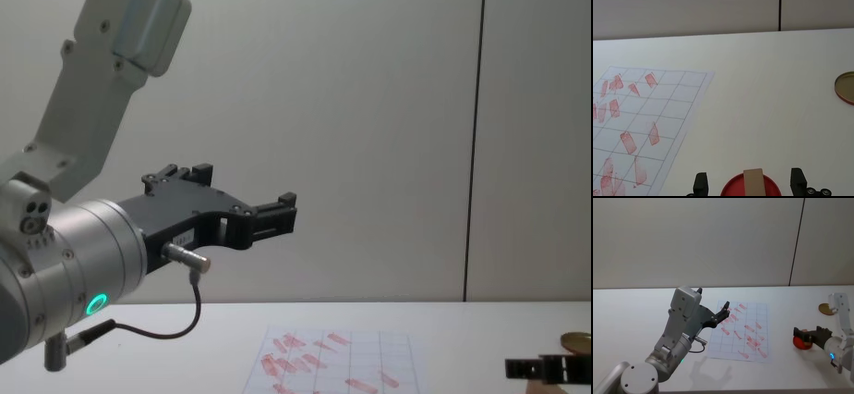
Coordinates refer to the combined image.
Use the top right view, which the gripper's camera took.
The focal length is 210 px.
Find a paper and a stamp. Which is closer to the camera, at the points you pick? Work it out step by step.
Paper: at (670, 97), depth ≈ 31.9 cm
Stamp: at (755, 195), depth ≈ 18.1 cm
Depths: 18.1 < 31.9
Closer to the camera: stamp
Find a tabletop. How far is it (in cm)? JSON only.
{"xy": [786, 102], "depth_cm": 28.9}
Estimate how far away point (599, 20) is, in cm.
41.7
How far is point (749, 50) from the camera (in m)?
0.36
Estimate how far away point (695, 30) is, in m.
0.41
